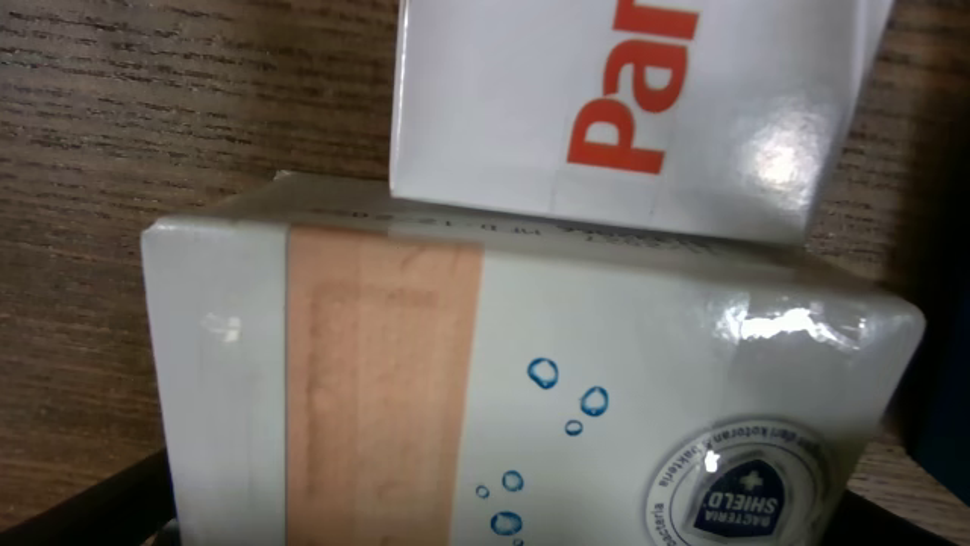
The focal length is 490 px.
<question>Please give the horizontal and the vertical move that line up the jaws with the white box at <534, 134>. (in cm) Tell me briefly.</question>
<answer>Just 0.7 centimeters to the right and 6.2 centimeters up.</answer>
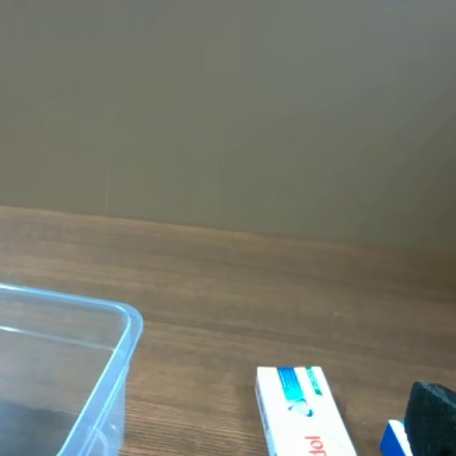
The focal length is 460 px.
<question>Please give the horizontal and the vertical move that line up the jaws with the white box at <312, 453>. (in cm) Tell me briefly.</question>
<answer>Just 6.9 centimeters to the right and 17.2 centimeters down.</answer>
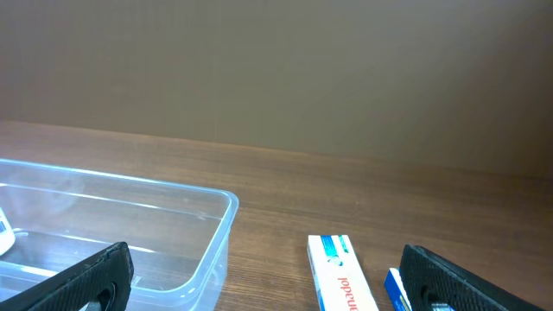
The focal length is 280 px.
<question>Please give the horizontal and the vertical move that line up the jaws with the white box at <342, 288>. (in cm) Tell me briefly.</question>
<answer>Just 6.9 centimeters to the right and 17.2 centimeters down.</answer>
